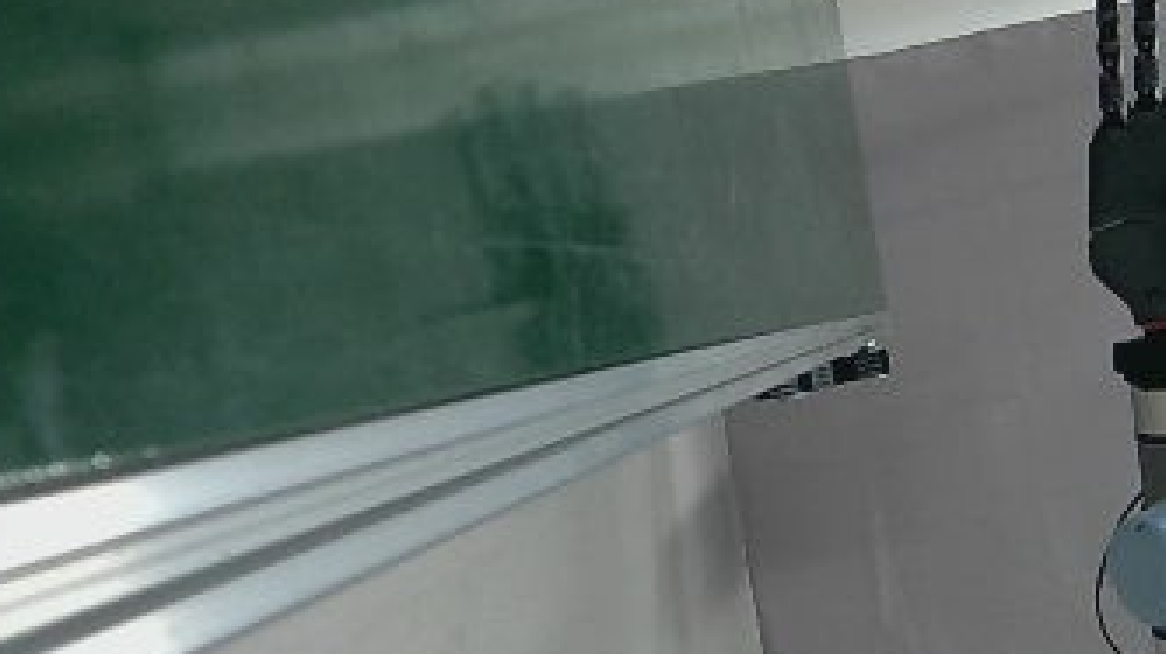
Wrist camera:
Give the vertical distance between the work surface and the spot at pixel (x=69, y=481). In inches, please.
approx. 0.0 inches
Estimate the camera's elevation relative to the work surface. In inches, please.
approx. 3.3 inches
